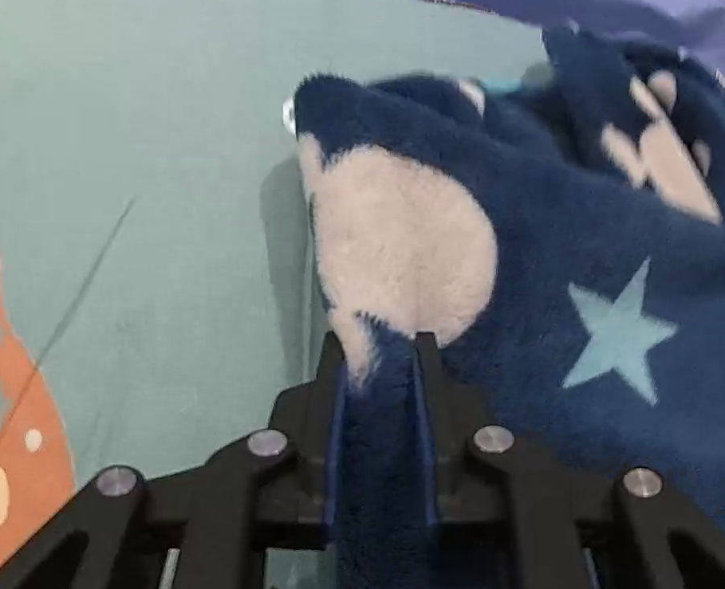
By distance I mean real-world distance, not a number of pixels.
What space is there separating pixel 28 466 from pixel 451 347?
0.127 metres

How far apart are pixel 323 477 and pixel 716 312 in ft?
0.530

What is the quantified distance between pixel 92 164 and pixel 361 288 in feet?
0.418

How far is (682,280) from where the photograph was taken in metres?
0.149

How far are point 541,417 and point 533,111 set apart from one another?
124mm

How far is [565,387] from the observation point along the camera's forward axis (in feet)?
0.419

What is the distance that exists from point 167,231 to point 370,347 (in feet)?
0.280

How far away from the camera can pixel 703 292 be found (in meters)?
0.152

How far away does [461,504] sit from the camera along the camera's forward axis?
71 millimetres

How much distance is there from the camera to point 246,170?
0.170 meters

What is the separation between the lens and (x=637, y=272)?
145 mm

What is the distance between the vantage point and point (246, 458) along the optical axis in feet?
0.254

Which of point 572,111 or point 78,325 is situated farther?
point 572,111

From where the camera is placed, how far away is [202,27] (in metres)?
0.215

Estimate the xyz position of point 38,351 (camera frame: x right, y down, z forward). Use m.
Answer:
(-0.103, 0.022, 0.130)

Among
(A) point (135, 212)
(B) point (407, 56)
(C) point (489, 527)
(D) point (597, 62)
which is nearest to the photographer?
(C) point (489, 527)

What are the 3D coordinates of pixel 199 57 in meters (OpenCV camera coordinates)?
(-0.079, -0.109, 0.202)

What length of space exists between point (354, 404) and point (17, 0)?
347mm

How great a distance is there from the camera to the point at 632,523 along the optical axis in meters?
0.058

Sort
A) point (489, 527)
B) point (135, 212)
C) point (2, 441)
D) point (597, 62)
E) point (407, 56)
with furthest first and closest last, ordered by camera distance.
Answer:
point (407, 56) > point (597, 62) > point (135, 212) > point (2, 441) > point (489, 527)

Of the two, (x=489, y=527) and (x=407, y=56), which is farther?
(x=407, y=56)

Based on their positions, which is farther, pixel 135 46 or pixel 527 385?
pixel 135 46

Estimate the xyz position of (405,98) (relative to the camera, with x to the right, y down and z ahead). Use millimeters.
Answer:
(13, -61, 144)
